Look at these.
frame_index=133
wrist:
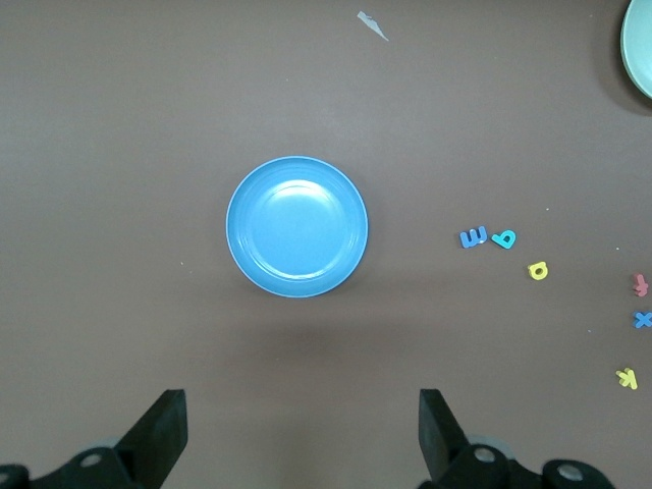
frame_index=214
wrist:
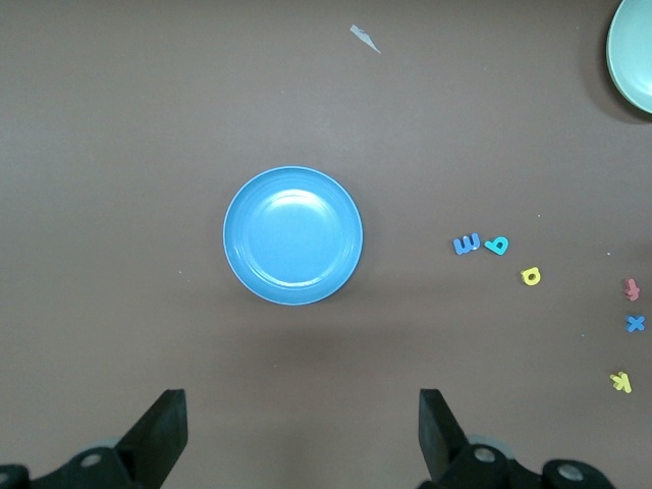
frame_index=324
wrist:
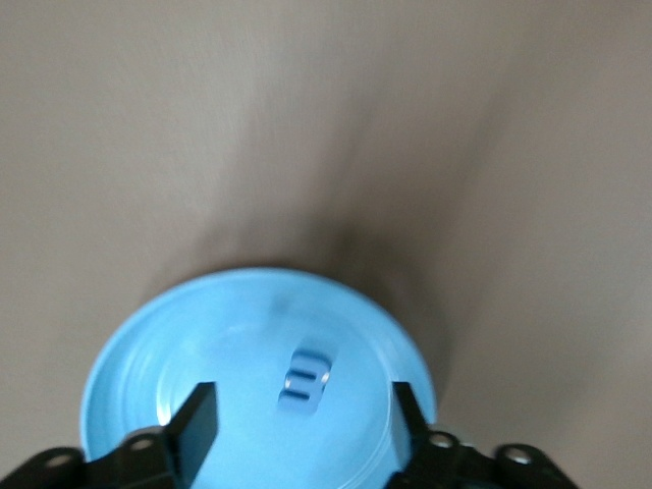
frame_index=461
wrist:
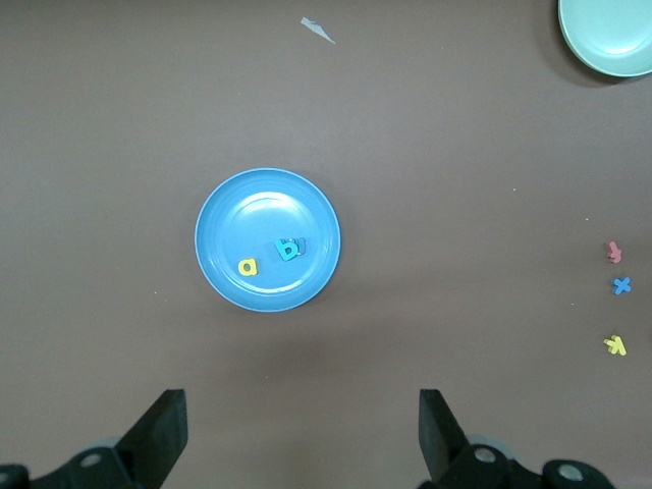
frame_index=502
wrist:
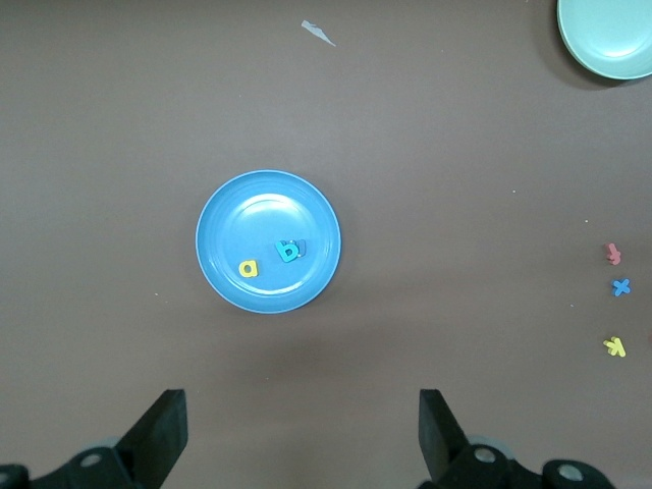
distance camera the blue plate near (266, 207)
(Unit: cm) The depth is 55.0 centimetres.
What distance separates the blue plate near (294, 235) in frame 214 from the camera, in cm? I'd say 57.3 centimetres.
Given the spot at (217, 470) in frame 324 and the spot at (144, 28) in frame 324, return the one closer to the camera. The spot at (144, 28) in frame 324 is nearer the lens.
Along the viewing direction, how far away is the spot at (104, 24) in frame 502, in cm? Estimated at 52.4 centimetres.
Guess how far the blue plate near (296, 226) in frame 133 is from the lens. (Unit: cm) Somewhere near 56.4 centimetres.
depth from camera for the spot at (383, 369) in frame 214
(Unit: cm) Depth: 60.5 centimetres.
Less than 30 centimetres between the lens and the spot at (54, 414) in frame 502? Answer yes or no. no
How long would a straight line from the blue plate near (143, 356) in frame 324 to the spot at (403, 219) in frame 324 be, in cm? About 16.6 centimetres apart.
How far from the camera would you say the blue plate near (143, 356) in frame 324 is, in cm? It's roughly 22.2 centimetres from the lens.
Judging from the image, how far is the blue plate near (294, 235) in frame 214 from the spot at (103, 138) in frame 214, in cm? roughly 31.2 centimetres
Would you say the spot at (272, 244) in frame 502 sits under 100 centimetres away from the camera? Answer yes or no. yes
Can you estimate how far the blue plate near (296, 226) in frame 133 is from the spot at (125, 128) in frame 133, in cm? Approximately 28.1 centimetres.
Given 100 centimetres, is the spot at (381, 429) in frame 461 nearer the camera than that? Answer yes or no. yes
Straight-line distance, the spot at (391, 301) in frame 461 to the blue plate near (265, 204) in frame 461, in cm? approx 22.9 centimetres
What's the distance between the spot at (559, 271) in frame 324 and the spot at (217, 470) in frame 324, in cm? 24.4 centimetres
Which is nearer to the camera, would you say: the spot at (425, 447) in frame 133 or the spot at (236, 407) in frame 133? Going with the spot at (425, 447) in frame 133.
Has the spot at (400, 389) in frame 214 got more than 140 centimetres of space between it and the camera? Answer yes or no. no
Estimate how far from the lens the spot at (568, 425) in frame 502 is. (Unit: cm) Looks like 61.5 centimetres.
